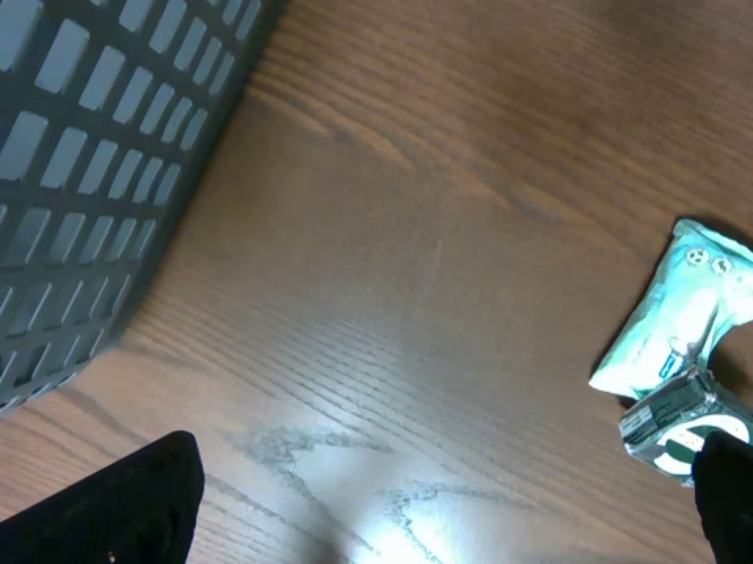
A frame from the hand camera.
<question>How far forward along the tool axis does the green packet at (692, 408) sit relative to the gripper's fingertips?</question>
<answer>Estimated 16 centimetres.</answer>
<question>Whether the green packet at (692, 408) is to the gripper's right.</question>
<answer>Yes</answer>
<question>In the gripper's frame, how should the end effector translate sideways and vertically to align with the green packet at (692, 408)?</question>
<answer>Move the gripper 14 centimetres to the right and 12 centimetres down.</answer>
